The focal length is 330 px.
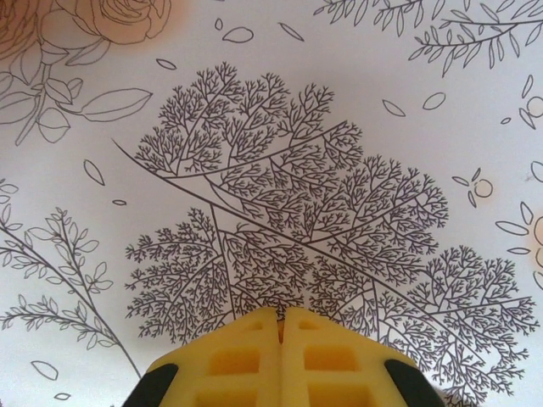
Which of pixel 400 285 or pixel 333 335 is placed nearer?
pixel 333 335

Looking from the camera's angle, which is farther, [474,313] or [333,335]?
[474,313]

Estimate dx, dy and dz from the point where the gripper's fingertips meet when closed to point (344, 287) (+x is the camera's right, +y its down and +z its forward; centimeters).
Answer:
(1.9, -1.0, 0.3)

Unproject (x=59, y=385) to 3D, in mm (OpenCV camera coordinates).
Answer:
(-63, 53, 96)

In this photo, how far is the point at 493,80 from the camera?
9.6cm

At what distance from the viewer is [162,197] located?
0.095m

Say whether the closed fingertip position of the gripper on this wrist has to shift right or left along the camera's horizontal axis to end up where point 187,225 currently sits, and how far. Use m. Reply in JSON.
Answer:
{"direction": "left", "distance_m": 0.027}

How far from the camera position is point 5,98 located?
94 mm

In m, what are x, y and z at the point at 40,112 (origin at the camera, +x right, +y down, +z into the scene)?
(-0.067, -0.026, 0.094)

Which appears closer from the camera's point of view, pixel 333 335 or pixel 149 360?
pixel 333 335

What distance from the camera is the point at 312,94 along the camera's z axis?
9.5cm

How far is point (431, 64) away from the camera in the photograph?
96 millimetres

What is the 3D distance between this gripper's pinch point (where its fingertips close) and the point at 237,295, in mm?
15

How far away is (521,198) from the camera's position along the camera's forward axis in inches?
3.81

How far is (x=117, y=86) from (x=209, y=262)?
0.057m

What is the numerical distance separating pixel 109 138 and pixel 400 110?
0.277ft

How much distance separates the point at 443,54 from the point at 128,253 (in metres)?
0.108

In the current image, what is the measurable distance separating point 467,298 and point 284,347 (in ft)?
0.202

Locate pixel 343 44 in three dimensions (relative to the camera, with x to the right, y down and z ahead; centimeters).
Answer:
(2.0, -4.6, 9.5)

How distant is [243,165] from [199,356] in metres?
0.051

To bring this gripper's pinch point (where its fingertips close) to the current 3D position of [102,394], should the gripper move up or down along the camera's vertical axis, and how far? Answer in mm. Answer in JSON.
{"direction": "down", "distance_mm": 22}

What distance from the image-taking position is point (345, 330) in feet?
0.253

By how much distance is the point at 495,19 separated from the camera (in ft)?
0.313

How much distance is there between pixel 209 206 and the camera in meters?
0.095
